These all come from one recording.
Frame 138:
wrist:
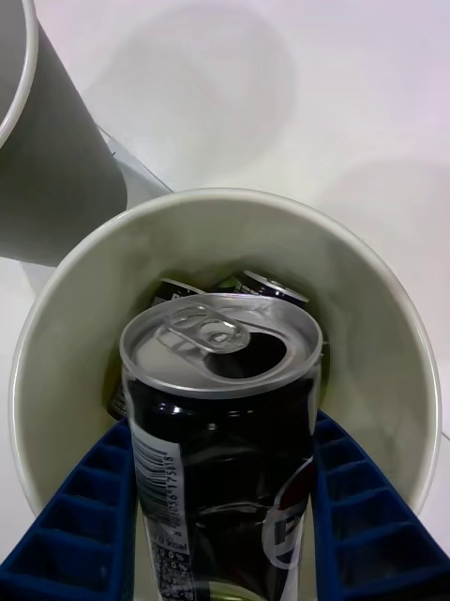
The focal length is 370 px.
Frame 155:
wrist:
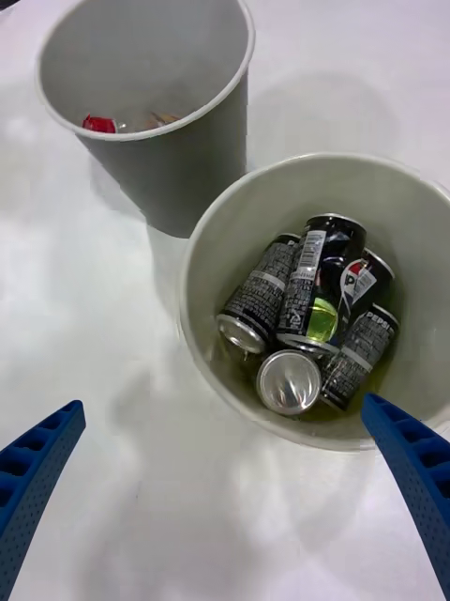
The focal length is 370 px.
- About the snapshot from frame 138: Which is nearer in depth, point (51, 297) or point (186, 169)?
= point (51, 297)
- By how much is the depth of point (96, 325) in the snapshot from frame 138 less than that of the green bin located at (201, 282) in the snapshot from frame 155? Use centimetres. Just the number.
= 4.7
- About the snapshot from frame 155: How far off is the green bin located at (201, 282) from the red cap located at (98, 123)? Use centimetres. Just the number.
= 24.0
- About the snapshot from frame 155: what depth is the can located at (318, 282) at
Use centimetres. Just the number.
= 28.0
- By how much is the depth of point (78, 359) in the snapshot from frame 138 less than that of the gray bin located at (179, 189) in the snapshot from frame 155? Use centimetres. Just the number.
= 16.8
